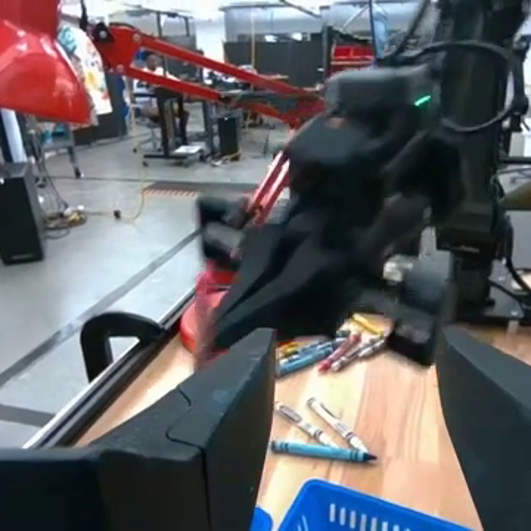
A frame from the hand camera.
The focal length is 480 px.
Query: Distance between end-effector fingertips and the blue basket at pixel 331,508? Tell me briefly.
Result: About 24.6 cm straight-line.
Query: Do I correct left or right to get aligned with the blue crayon at pixel 280,447? Tell me briefly.
Result: Pretty sure it's left.
Query: Am I supposed to move up or down in my camera frame to point at the blue crayon at pixel 280,447? Tell me briefly.
Result: Go down.
Query: How far in the gripper's pointing direction does the blue crayon at pixel 280,447 lie beyond the fingertips? Tell me briefly.
Result: Approx. 24.3 cm.
